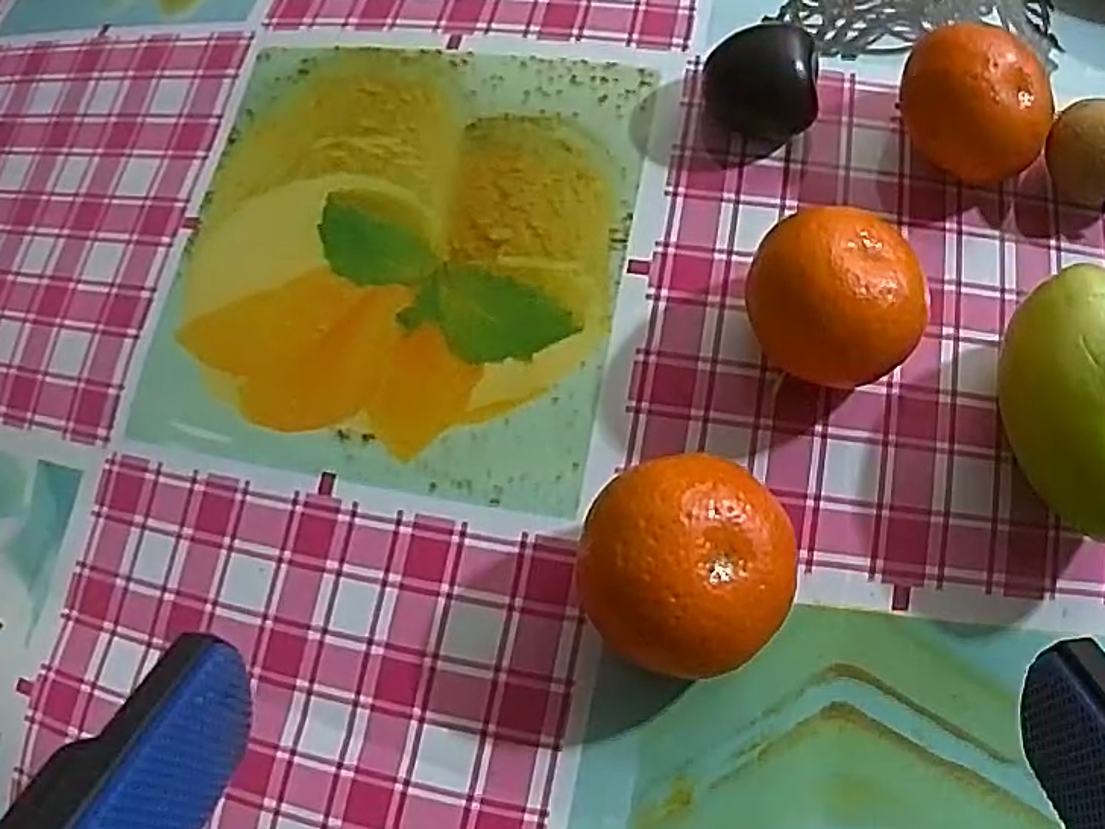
Please state how far the orange at column 683, row 547 has to travel left/right, up/down and forward/back, in directions relative to the camera, to get to the large green fruit at column 1087, row 356. Answer in cm. Use signs: + is right and up and forward.
(+7.4, +3.1, +0.4)
Suppose the fingers open to 6 cm. Is the orange at column 683, row 547 narrow enough to slip between them?
Yes
